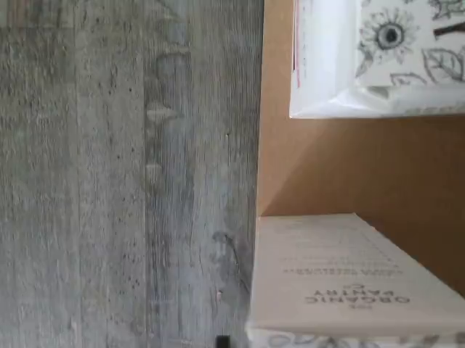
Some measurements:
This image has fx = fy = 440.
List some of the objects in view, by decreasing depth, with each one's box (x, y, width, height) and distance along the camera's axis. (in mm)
1. brown cardboard box: [257, 0, 208, 295]; 289 mm
2. white floral package: [246, 215, 219, 133]; 151 mm
3. white floral package: [290, 0, 175, 118]; 111 mm

